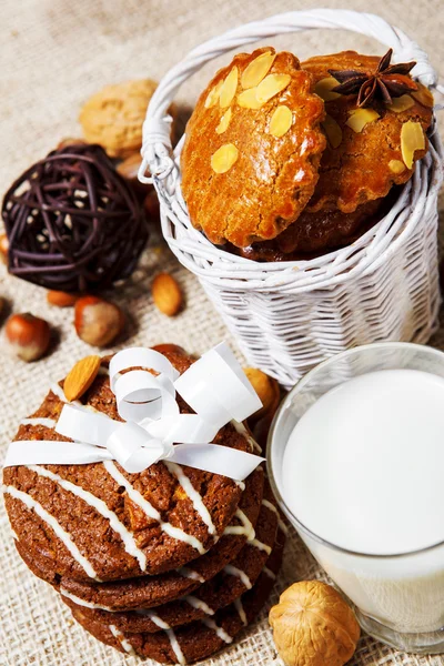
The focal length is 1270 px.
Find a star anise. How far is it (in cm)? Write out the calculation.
Location: (376, 81)
Edges: (333, 88), (411, 78)
Size in the image = √((411 - 333)² + (88 - 78)²) = 79 px
Real size ≈ 2.7 cm
Distance from the camera = focal length × real size / size in the image = 1270 × 2.7 / 79 = 43.4 cm
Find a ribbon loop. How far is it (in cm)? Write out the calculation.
Location: (157, 416)
Edges: (10, 447), (256, 396)
Size in the image = √((256 - 10)² + (447 - 396)²) = 251 px
Real size ≈ 8.9 cm
Distance from the camera = focal length × real size / size in the image = 1270 × 8.9 / 251 = 45.0 cm
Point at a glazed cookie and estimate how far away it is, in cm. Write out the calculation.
Location: (167, 581)
Edges: (64, 594), (253, 532)
Size in the image = √((253 - 64)² + (594 - 532)²) = 199 px
Real size ≈ 6.9 cm
Distance from the camera = focal length × real size / size in the image = 1270 × 6.9 / 199 = 44.0 cm
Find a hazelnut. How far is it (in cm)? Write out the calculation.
Location: (263, 391)
Edges: (254, 367), (273, 414)
Size in the image = √((273 - 254)² + (414 - 367)²) = 51 px
Real size ≈ 2.0 cm
Distance from the camera = focal length × real size / size in the image = 1270 × 2.0 / 51 = 49.8 cm
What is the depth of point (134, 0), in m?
0.657
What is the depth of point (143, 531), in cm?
44.2
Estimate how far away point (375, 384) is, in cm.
44.0
